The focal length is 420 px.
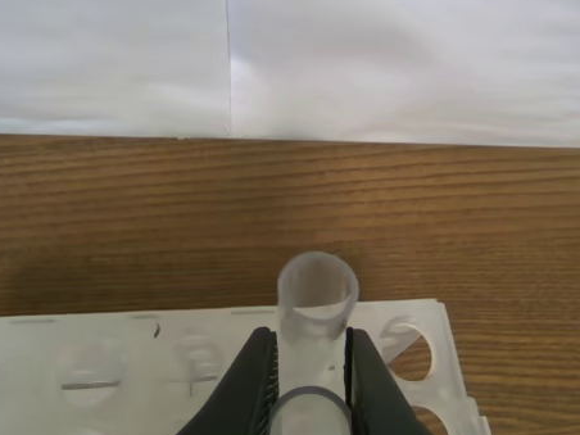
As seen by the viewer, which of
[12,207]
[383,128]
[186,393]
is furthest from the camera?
[383,128]

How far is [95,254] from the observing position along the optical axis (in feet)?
0.751

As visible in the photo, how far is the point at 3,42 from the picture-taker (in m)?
0.219

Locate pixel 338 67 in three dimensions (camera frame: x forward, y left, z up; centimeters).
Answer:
(23.6, -2.8, 8.4)

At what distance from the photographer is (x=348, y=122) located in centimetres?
26.9

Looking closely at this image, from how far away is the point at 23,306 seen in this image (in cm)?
21.2

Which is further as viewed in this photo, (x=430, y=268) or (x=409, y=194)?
(x=409, y=194)

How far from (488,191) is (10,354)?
0.264m

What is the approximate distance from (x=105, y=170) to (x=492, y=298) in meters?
0.239

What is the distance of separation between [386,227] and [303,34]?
0.118m

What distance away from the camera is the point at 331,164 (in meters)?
0.272

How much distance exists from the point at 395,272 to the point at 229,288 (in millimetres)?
93

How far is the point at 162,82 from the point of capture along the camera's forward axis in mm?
241

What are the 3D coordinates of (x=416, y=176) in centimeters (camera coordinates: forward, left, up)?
(27.2, -8.4, 2.7)

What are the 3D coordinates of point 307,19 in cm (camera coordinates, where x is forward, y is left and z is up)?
(21.2, -0.9, 10.0)

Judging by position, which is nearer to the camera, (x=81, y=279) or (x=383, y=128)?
(x=81, y=279)

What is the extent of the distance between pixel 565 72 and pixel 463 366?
182 mm

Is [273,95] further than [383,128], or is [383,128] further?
[383,128]

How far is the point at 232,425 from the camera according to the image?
66mm

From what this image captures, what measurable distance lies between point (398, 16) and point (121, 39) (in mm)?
141

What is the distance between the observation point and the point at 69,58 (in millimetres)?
227

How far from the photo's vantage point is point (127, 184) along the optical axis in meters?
0.254

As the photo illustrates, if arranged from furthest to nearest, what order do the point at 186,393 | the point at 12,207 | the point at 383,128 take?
the point at 383,128 > the point at 12,207 > the point at 186,393
